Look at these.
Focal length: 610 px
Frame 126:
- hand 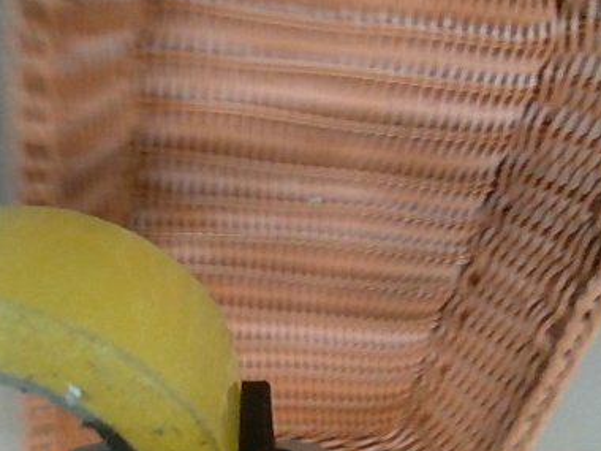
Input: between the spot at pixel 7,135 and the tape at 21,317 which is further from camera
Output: the spot at pixel 7,135
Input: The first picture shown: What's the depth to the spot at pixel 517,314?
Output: ~11.9 in
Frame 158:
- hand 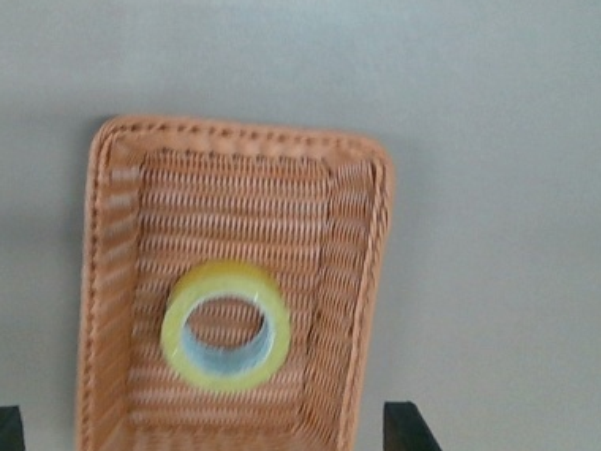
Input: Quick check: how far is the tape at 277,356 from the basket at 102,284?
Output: ~6.5 in
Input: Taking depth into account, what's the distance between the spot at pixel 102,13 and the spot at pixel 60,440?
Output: ~16.0 in
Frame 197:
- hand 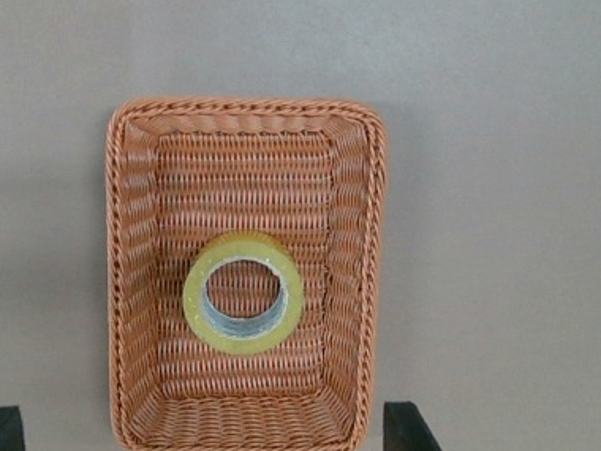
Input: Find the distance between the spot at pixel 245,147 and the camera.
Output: ~23.1 in
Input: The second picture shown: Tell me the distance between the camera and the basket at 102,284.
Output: ~19.9 in
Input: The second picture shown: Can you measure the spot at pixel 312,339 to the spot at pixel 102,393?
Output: ~7.8 in
